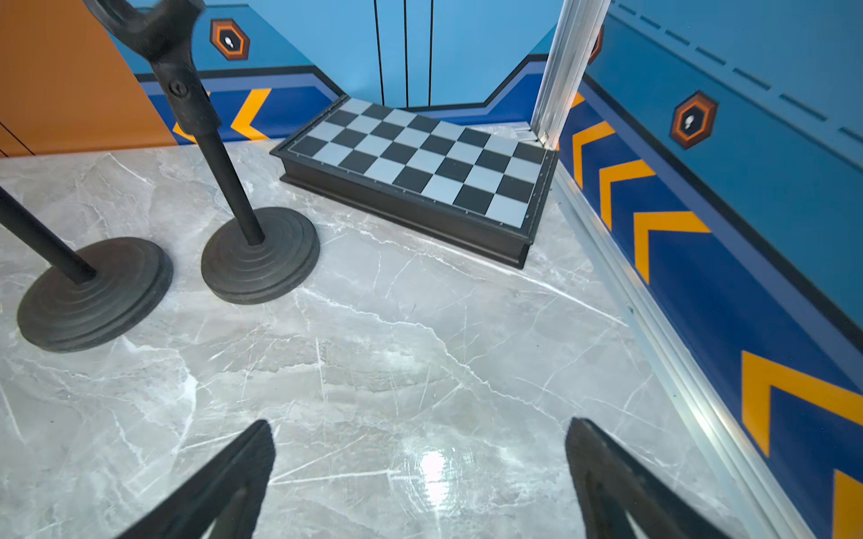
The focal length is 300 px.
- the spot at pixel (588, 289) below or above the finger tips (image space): above
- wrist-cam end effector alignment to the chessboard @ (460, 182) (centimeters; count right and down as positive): (3.9, -1.4)
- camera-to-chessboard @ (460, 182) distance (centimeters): 33.3
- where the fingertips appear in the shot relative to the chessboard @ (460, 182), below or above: below
